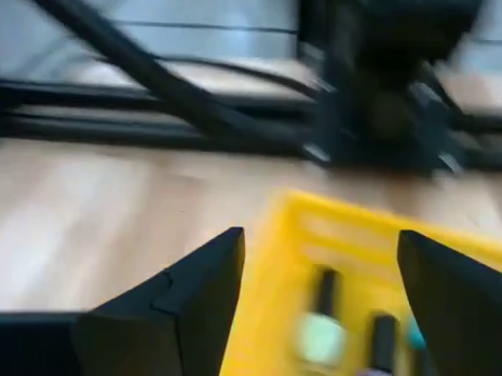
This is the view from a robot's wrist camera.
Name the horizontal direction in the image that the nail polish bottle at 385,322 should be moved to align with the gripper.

left

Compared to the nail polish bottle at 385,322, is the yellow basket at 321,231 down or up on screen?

up

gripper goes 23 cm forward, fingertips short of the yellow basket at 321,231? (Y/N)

N

